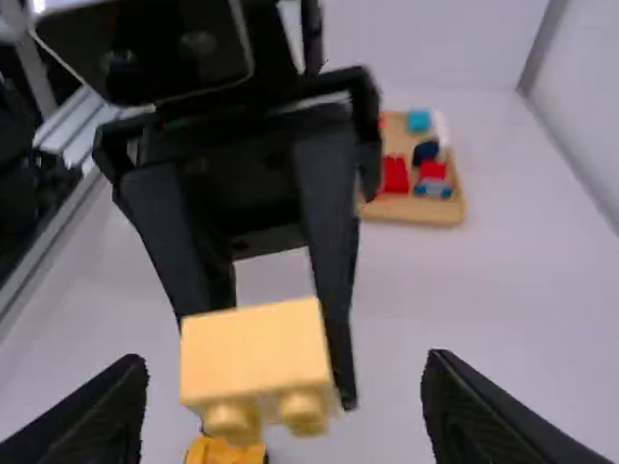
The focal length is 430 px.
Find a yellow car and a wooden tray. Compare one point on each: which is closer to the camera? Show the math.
Yellow car: pixel (210, 455), depth ≈ 30.7 cm
Wooden tray: pixel (390, 207), depth ≈ 54.9 cm
Depths: 30.7 < 54.9
Answer: yellow car
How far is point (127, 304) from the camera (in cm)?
43.8
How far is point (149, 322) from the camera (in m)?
0.422
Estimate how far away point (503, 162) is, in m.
0.633
